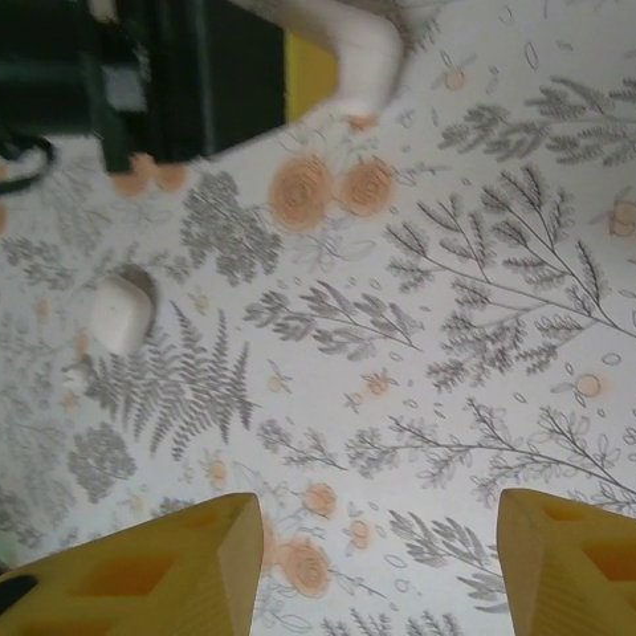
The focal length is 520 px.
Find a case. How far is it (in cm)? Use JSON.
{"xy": [121, 310], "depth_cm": 32.3}
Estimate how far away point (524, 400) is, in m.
0.22
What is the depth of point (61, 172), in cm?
39.1
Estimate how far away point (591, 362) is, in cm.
20.7
